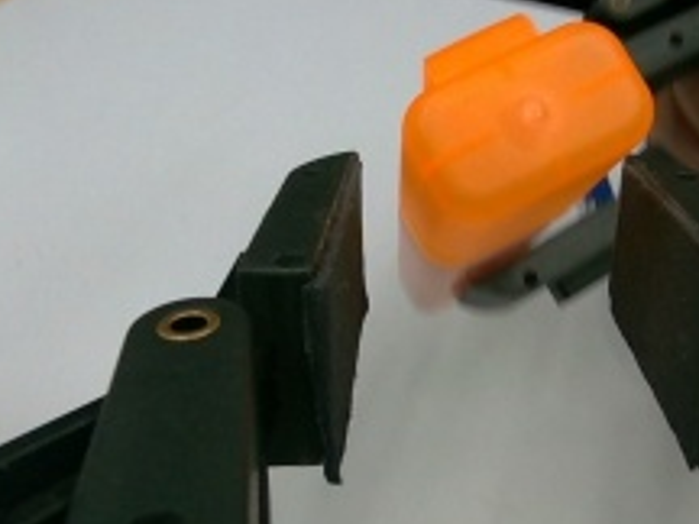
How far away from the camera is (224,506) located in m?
0.047

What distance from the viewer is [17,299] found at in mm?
285

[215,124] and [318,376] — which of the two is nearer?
[318,376]

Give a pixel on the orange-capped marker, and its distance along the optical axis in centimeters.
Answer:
(525, 150), 8.8 centimeters

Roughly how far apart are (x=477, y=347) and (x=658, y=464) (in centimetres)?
7.7

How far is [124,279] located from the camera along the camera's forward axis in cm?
29.2

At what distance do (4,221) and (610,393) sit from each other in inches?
10.16

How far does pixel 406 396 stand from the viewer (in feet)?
0.833

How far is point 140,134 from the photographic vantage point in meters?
0.358

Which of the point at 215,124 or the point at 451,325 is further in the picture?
the point at 215,124

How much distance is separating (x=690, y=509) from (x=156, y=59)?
13.64 inches

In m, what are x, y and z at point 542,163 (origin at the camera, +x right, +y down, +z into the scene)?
(0.025, -0.013, 0.088)

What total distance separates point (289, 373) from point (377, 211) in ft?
0.827

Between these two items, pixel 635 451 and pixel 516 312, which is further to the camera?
pixel 516 312

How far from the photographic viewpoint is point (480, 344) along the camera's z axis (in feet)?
0.886

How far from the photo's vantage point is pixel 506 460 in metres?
0.236

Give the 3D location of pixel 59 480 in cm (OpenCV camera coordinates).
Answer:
(-2.6, 2.0, 6.9)

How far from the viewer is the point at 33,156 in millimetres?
345
